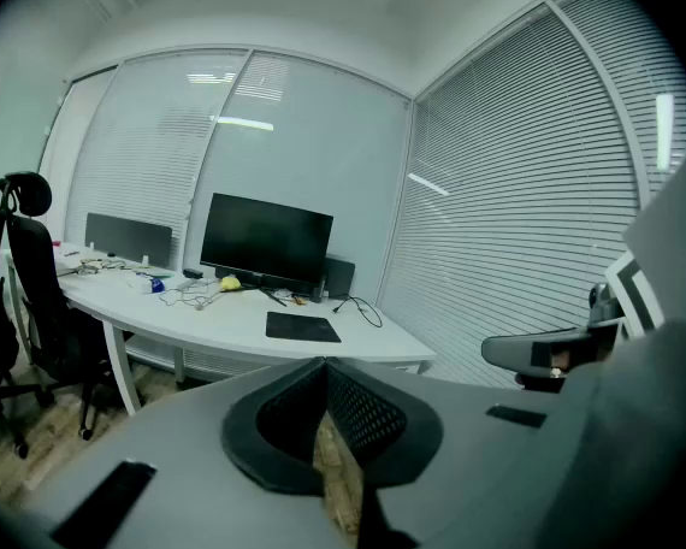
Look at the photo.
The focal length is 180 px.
[INFO] depth separation point (448, 254) to point (291, 158): 13.8 centimetres.
[INFO] point (335, 170) depth from viewpoint: 102.0 centimetres.
[INFO] farther one between point (261, 229) and point (383, 111): Point (383, 111).
